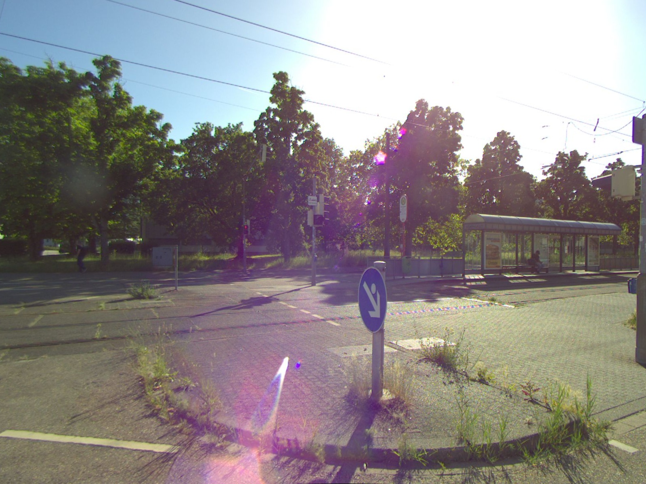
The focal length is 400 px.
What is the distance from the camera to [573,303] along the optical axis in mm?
9420

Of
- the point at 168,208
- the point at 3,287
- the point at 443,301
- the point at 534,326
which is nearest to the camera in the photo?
the point at 534,326

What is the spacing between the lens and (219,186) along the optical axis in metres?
28.8

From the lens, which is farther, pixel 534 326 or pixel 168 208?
pixel 168 208

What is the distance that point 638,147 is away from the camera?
521cm

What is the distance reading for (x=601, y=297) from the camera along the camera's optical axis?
10.1 m

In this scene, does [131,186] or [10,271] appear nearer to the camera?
[10,271]

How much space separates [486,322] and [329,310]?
10.9ft

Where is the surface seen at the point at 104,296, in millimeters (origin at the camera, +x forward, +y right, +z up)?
(11025, -5851, -1402)

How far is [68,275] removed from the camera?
66.5 feet

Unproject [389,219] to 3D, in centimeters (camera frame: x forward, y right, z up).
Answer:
(4221, 711, 231)

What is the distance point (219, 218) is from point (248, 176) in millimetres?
9953

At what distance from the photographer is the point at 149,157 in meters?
23.9

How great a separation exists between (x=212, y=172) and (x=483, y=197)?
26.9 meters

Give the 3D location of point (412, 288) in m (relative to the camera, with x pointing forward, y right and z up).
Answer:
(13.26, 3.03, -1.50)

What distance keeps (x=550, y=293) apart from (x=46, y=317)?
1303 cm

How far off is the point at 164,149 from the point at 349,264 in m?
14.3

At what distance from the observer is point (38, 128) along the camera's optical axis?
21.7 meters

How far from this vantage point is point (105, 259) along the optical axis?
2482 centimetres

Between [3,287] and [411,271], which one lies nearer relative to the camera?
[3,287]

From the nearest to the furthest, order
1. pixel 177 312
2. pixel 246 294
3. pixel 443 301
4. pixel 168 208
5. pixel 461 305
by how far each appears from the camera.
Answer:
pixel 177 312, pixel 461 305, pixel 443 301, pixel 246 294, pixel 168 208

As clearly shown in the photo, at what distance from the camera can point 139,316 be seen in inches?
317

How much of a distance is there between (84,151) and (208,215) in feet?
29.9
